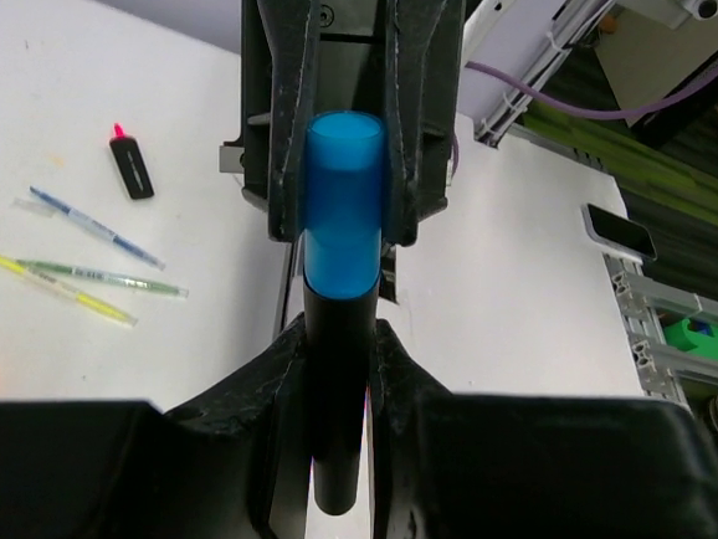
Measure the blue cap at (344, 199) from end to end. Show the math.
Real size ~ 3.8 cm
Edges: (343, 298), (345, 112)
Apparent size = sqrt((345 - 343)**2 + (298 - 112)**2) = 186 px
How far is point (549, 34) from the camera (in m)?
0.678
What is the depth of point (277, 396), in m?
0.084
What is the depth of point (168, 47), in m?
0.642
